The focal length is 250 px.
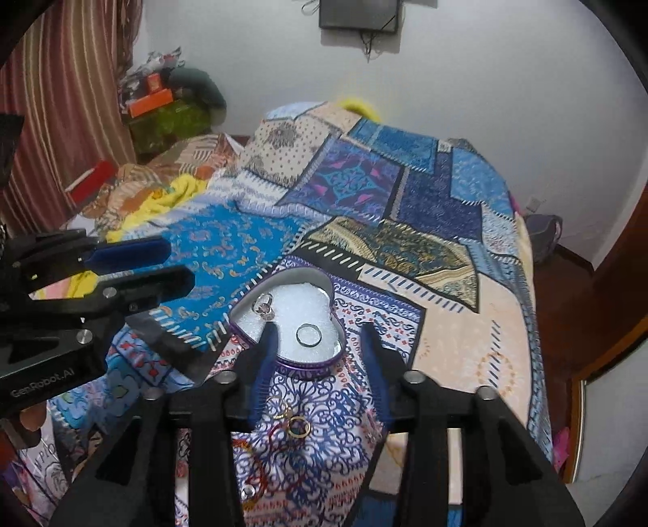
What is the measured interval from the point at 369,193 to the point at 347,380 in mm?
370

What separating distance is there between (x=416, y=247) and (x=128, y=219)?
63.7cm

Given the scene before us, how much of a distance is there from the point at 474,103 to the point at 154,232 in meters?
1.44

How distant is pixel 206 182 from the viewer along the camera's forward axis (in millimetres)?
653

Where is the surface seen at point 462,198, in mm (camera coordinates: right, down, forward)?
(351, -166, 510)

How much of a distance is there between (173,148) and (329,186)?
96.2 centimetres

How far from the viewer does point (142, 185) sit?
2.440 feet

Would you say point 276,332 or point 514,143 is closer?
point 276,332

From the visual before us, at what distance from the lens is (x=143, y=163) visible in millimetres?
1397

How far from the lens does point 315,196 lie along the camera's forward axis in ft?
1.54

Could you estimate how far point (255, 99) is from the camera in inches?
51.49

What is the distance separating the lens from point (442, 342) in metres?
0.23

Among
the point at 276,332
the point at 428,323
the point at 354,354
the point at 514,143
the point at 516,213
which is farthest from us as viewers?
the point at 514,143

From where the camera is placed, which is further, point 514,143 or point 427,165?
point 514,143

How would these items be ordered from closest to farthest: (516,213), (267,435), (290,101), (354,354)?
(267,435) < (354,354) < (516,213) < (290,101)

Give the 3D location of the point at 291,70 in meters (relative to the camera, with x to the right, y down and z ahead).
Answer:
(-0.139, -1.134, 1.107)

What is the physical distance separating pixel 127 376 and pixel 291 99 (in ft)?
5.09

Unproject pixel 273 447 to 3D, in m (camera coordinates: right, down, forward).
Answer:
(-0.033, 0.140, 0.157)

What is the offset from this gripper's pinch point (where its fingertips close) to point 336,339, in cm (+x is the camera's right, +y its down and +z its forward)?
(1.6, 2.3, 7.3)

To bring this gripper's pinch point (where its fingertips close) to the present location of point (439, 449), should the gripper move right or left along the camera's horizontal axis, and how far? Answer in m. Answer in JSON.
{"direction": "right", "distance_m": 0.030}

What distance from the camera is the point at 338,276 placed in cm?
27.9

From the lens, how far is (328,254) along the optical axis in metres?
0.29

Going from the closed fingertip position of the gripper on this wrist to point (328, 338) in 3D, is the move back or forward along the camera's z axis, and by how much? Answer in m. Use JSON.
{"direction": "forward", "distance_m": 0.077}

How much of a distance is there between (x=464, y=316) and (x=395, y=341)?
10.2 cm

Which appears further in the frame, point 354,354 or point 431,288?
point 431,288

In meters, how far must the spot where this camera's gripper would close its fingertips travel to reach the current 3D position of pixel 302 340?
0.08

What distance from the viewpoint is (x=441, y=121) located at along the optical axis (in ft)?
3.44
